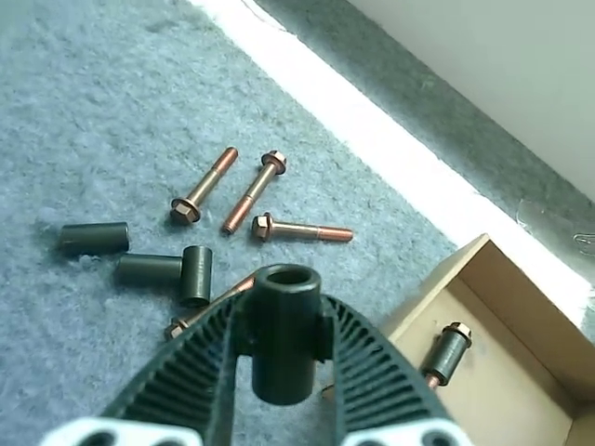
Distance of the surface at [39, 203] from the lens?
25.3 centimeters.
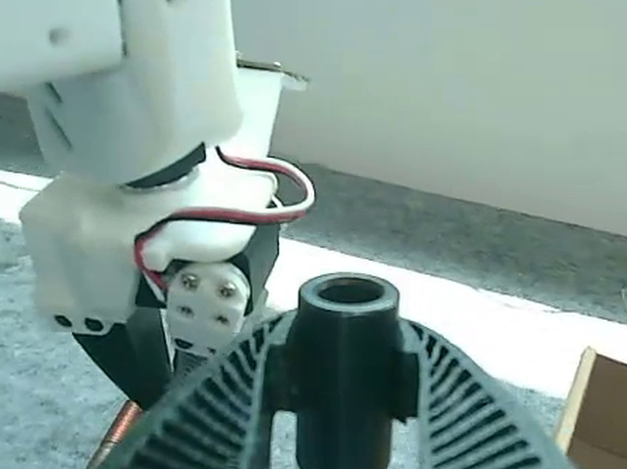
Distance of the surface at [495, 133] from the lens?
44.5 centimeters.
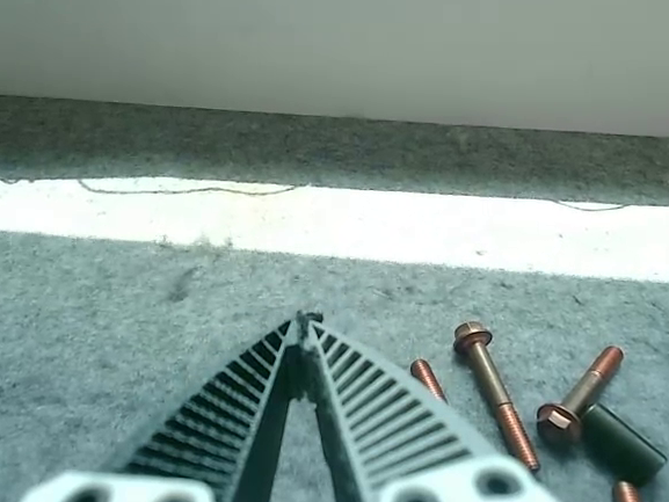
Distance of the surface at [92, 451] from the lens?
22.4 centimeters.
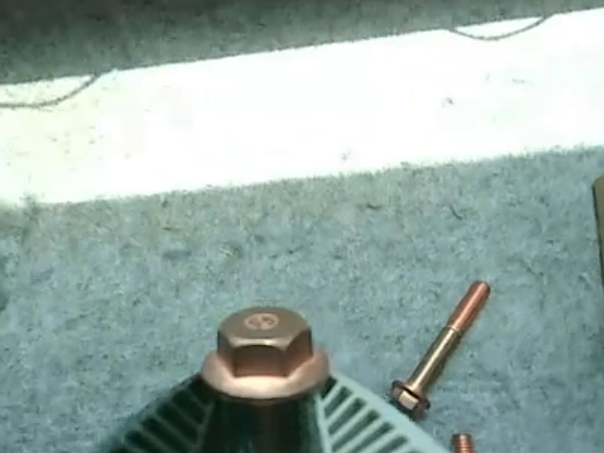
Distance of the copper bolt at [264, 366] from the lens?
11.5 centimeters.
